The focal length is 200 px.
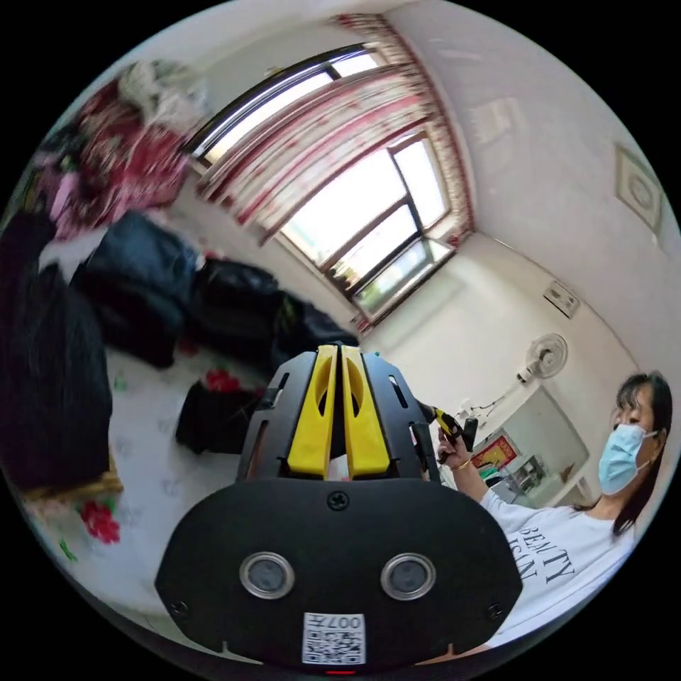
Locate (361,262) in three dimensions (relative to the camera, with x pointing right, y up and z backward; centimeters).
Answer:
(28.0, 123.1, -281.0)

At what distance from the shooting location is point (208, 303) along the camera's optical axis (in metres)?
0.595

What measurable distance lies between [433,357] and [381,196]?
222.2cm

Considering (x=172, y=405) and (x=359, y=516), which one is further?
(x=172, y=405)

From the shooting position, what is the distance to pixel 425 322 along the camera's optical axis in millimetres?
2660

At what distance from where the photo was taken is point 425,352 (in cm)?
254.3

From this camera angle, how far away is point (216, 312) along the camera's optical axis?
62.6 cm

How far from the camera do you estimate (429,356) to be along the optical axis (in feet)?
8.174

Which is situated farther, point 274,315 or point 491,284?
point 491,284

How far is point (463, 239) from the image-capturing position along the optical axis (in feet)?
8.617

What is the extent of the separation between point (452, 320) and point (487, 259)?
45.87 inches

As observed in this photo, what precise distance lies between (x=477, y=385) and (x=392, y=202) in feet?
8.511

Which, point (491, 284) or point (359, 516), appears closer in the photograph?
point (359, 516)

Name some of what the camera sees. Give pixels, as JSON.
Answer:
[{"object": "white shirt", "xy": [561, 561]}, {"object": "small crumpled black garment", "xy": [209, 418]}, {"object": "window", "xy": [355, 213]}, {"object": "white floral bed", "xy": [152, 489]}]

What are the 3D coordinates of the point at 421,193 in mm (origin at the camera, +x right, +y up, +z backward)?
(1152, 2215, -2265)

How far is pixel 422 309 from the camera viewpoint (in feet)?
8.985

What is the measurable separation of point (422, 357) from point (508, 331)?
1206 mm

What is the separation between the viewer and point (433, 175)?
207.3 cm
